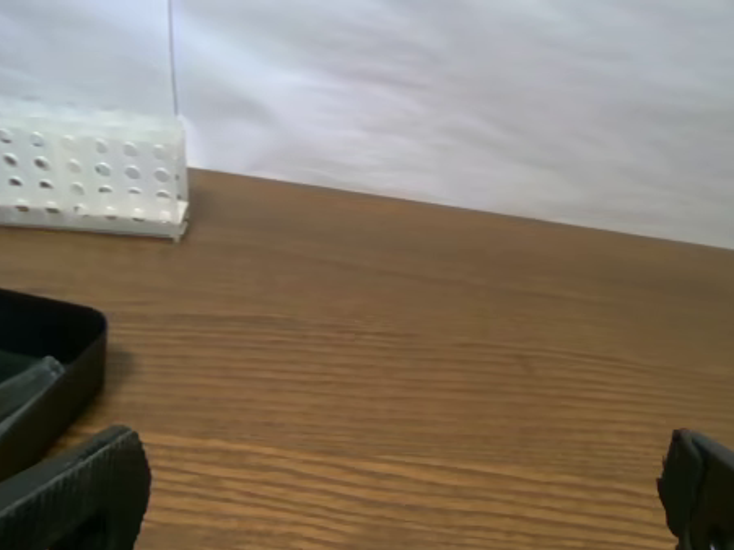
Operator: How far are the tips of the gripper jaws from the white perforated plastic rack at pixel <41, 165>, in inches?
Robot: 17.4
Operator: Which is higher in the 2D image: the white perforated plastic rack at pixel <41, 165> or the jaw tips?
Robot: the white perforated plastic rack at pixel <41, 165>
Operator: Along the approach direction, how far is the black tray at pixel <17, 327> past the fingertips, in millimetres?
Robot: 169
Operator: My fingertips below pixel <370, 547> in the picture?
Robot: no
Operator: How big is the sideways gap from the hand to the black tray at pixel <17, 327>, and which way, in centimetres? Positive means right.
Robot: -24.2
